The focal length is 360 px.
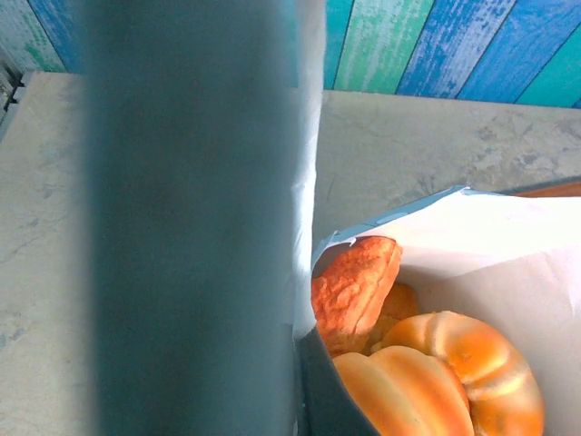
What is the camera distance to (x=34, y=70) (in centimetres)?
49.5

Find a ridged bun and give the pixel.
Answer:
(436, 362)

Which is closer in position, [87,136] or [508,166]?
[87,136]

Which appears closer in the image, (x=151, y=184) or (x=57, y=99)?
(x=151, y=184)

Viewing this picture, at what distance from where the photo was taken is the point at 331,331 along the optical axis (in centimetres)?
16.4

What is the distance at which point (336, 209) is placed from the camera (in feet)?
1.372

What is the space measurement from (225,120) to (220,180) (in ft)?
0.232

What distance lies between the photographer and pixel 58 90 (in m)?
0.461

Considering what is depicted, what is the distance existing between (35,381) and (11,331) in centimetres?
5.6

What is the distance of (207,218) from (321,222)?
5.35 inches

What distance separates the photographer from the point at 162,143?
0.372 m

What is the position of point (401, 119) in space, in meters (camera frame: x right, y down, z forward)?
(0.152, -0.137, 0.490)

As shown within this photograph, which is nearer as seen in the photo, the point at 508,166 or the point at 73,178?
the point at 73,178

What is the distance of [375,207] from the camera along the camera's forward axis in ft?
1.390

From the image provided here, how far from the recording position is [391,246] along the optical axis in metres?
0.190

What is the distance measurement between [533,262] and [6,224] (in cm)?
48.2

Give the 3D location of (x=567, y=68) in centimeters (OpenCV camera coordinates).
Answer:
(38.4, -20.9, 48.9)

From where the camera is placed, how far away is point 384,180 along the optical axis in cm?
44.3
